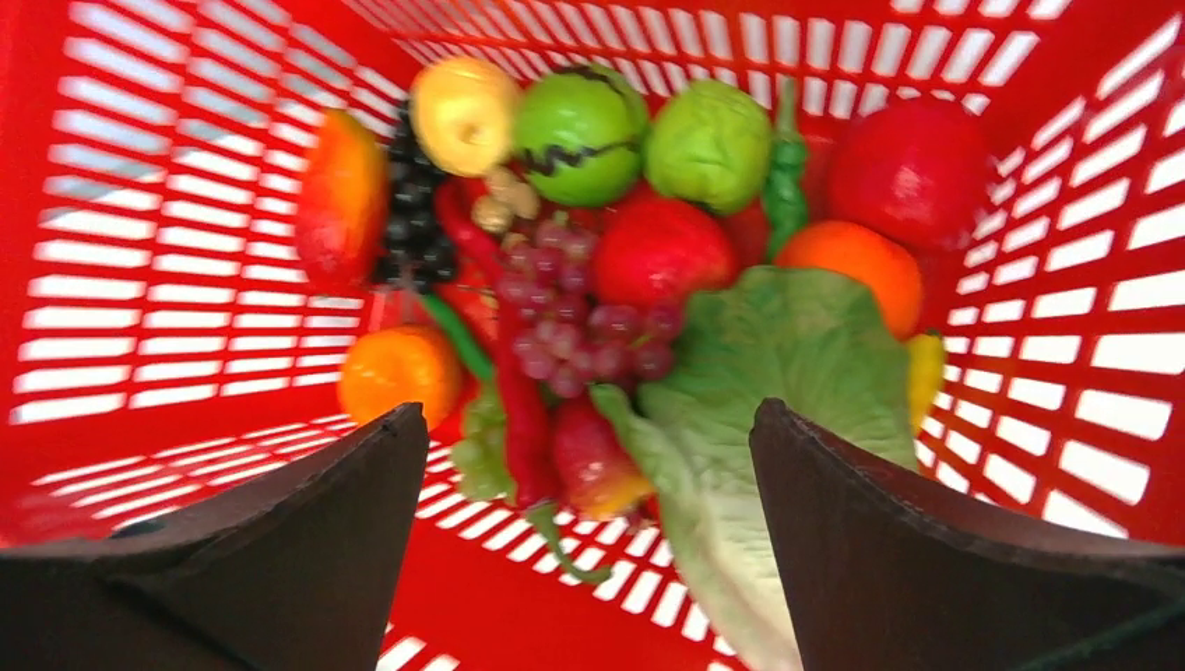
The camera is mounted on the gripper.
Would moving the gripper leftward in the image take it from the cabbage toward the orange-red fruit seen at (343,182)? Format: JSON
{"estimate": "yes"}

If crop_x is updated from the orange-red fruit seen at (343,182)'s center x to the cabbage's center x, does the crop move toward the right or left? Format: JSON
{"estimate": "right"}

